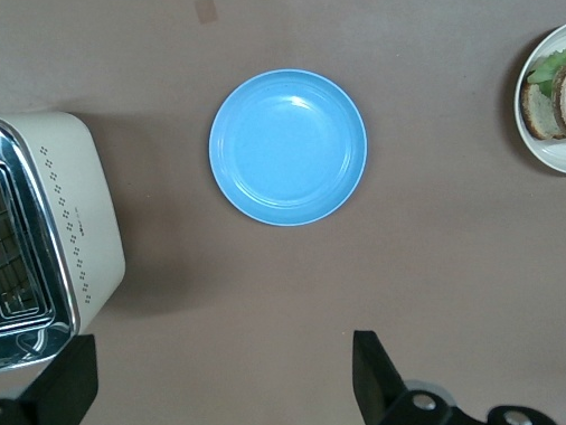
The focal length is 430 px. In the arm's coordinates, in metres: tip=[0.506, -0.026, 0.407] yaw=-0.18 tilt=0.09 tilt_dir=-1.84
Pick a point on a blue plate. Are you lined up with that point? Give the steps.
Blue plate: at (288, 140)
Spot straight below the gripper: (249, 169)
Gap right in the image ≈ 0.050 m
Gap up in the image ≈ 0.038 m
Image right, in the arm's axes = (cos(yaw), sin(yaw)) = (cos(-0.18), sin(-0.18)) = (0.984, -0.179)
Image up, in the arm's axes = (-sin(yaw), cos(yaw)) = (0.179, 0.984)
Move = gap right × image right + gap up × image up = 0.050 × (0.984, -0.179) + 0.038 × (0.179, 0.984) = (0.056, 0.028) m
Goal = tip + move = (0.506, -0.026) + (0.056, 0.028) = (0.562, 0.002) m
Distance to move = √(0.056² + 0.028²) = 0.063 m
Lined up (within 0.02 m)? 0.063 ≥ 0.02, so no
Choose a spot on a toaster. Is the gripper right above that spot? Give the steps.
Toaster: at (9, 256)
Spot straight below the gripper: (249, 169)
Gap right in the image ≈ -0.237 m
Gap up in the image ≈ -0.058 m
Image right, in the arm's axes = (cos(yaw), sin(yaw)) = (cos(-0.18), sin(-0.18)) = (0.984, -0.179)
Image up, in the arm's axes = (-sin(yaw), cos(yaw)) = (0.179, 0.984)
Move = gap right × image right + gap up × image up = -0.237 × (0.984, -0.179) + (-0.058) × (0.179, 0.984) = (-0.244, -0.015) m
Goal = tip + move = (0.506, -0.026) + (-0.244, -0.015) = (0.262, -0.041) m
Distance to move = √((-0.244)² + (-0.015)²) = 0.244 m
Lined up (within 0.02 m)? 0.244 ≥ 0.02, so no
